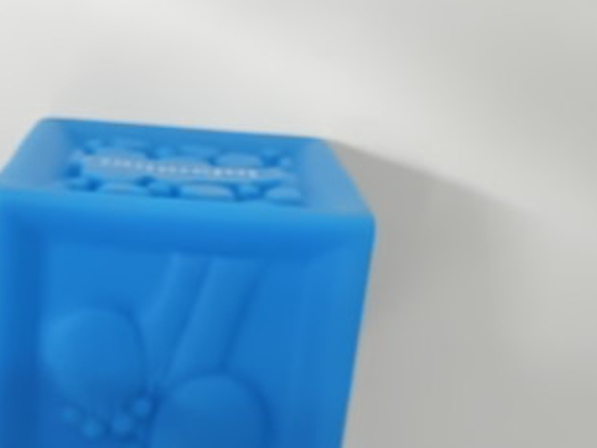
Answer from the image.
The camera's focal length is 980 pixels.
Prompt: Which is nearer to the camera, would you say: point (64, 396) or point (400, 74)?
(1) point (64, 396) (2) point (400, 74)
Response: (1) point (64, 396)

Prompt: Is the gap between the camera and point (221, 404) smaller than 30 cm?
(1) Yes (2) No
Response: (1) Yes

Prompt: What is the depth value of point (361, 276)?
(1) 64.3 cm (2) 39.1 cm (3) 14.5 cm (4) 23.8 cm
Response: (3) 14.5 cm

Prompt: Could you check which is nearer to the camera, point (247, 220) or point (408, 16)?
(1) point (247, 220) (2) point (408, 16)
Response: (1) point (247, 220)

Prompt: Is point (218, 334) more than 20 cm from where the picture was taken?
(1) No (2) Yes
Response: (1) No

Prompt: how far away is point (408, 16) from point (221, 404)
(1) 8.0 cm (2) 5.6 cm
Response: (1) 8.0 cm

